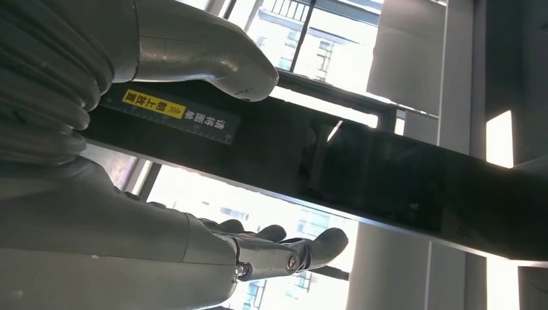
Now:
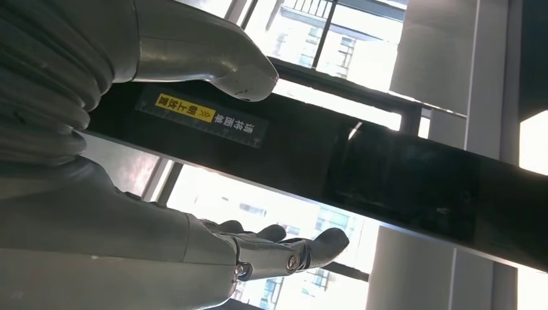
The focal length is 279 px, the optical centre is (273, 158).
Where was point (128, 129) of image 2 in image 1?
[92, 126]
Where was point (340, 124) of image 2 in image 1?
[315, 121]
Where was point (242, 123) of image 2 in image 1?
[213, 119]
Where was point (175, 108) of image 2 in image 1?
[143, 104]
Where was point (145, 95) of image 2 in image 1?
[111, 91]
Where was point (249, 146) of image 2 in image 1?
[221, 143]
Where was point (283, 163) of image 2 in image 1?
[256, 159]
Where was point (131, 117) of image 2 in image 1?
[96, 113]
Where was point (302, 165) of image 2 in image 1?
[275, 161]
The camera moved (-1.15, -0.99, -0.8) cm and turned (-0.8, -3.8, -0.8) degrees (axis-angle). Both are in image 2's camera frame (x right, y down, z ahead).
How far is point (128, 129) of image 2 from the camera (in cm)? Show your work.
Same point in image 1: (92, 126)
Lens distortion: small
Corrected for the turn = (92, 126) rotated by (0.8, 3.8, 0.8) degrees = (117, 121)
Disparity in x = 117 - 128 = -11 px
Pixels from centre = 117 - 273 = -156 px
Depth = (focal length * move right - pixels from centre * move ahead) / disparity = (279 * (-1.15) - (-156) * (-0.8)) / (-11) = (-320.85 - 124.8) / (-11) = -445.65 / (-11) = 40.5 cm
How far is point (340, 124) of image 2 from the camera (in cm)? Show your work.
Same point in image 1: (315, 121)
Lens distortion: small
Corrected for the turn = (315, 121) rotated by (0.8, 3.8, 0.8) degrees = (335, 117)
Disparity in y = 117 - 124 = -7 px, too small to triangulate
Estimated depth ~ 39.2 cm
